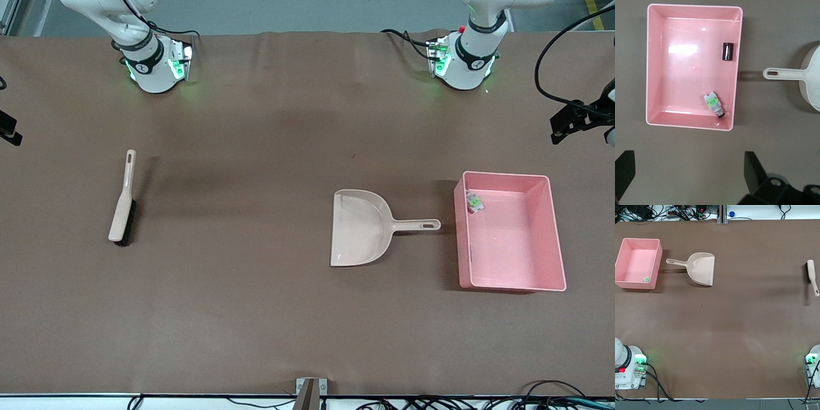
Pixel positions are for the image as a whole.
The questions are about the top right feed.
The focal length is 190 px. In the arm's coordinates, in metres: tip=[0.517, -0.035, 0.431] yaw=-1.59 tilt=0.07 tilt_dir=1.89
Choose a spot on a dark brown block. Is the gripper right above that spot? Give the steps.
Dark brown block: at (727, 51)
Going straight down, the gripper lands at: (707, 96)
Offset right in the picture ≈ 0.059 m
Offset up in the picture ≈ 0.133 m
Picture right, in the arm's axes = (cos(yaw), sin(yaw)) = (cos(-1.59), sin(-1.59)) = (-0.019, -1.000)
Picture up, in the arm's axes = (-sin(yaw), cos(yaw)) = (1.000, -0.019)
Move = offset right × picture right + offset up × picture up = 0.059 × (-0.019, -1.000) + 0.133 × (1.000, -0.019) = (0.132, -0.062) m
Target = tip + move = (0.517, -0.035) + (0.132, -0.062) = (0.649, -0.097) m
Length of the move = √(0.132² + (-0.062)²) = 0.146 m
Lined up (within 0.02 m)? 0.146 ≥ 0.02, so no
